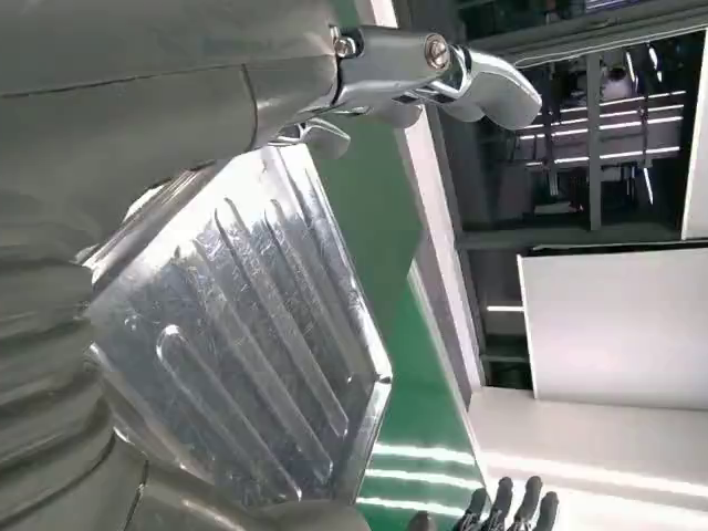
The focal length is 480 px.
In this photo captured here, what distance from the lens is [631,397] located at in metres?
2.48

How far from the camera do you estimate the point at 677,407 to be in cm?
240.8

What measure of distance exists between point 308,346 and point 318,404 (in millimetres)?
46

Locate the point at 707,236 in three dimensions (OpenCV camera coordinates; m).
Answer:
(1.551, -0.129, 2.054)

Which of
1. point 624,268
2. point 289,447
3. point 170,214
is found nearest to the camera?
point 170,214

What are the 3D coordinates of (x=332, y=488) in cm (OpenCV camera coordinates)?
(-1.6, 16.8, 35.6)

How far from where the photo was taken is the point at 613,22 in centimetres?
190.5

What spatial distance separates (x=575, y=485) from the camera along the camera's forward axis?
2342 millimetres

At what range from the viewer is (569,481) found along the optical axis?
7.712 feet

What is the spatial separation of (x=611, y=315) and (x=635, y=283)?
20.6cm

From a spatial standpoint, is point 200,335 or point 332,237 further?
point 332,237

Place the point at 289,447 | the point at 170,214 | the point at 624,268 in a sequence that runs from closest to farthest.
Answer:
the point at 170,214, the point at 289,447, the point at 624,268

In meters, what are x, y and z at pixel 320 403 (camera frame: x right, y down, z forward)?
(-0.026, 0.104, 0.357)

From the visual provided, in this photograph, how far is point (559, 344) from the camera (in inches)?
99.85

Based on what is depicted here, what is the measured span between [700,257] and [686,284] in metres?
0.14

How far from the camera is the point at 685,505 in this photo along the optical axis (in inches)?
84.12

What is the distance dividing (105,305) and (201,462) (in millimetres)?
102

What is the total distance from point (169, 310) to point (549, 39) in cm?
223.7

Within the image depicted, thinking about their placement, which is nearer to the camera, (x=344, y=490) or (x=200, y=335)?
(x=200, y=335)

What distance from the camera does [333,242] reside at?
37.9 centimetres

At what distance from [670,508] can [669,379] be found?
597 millimetres

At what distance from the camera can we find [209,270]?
25.6 cm
